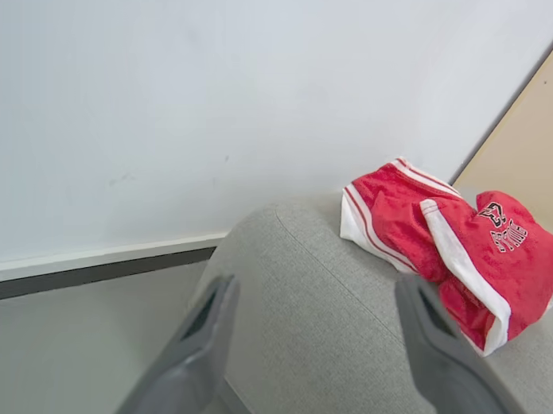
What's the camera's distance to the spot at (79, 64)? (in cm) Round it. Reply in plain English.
Seen from the camera, the spot at (79, 64) lies at a depth of 49 cm.

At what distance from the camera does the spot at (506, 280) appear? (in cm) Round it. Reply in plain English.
The spot at (506, 280) has a depth from the camera of 38 cm.

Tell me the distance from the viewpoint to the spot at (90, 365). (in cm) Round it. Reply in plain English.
Seen from the camera, the spot at (90, 365) lies at a depth of 57 cm.

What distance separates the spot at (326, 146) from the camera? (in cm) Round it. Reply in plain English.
The camera sees the spot at (326, 146) at a depth of 92 cm.

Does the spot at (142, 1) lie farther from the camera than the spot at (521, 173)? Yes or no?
no

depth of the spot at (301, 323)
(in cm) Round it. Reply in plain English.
The spot at (301, 323) sits 43 cm from the camera.

